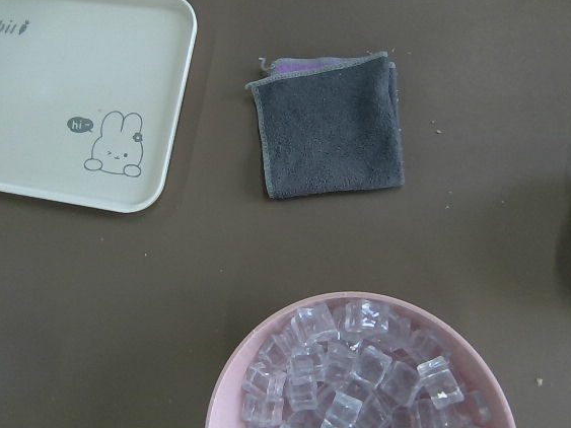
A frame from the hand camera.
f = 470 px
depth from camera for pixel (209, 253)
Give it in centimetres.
Looking through the camera, pixel (209, 253) is about 43.4 centimetres away.

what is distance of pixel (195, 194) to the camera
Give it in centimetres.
In camera coordinates, pixel (195, 194) has a depth of 44.4 centimetres.

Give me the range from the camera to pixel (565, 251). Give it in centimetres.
From the viewpoint of this photo, pixel (565, 251) is 38.6 centimetres away.

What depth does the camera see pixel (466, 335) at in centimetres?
The camera is separated from pixel (466, 335) by 38.9 centimetres.

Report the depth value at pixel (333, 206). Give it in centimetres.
Pixel (333, 206) sits 42.2 centimetres from the camera.

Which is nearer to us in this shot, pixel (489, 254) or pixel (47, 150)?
When pixel (489, 254) and pixel (47, 150) are compared by distance to the camera, the closer is pixel (489, 254).

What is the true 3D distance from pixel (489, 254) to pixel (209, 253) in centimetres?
Pixel (489, 254) and pixel (209, 253) sit about 24.6 centimetres from each other.

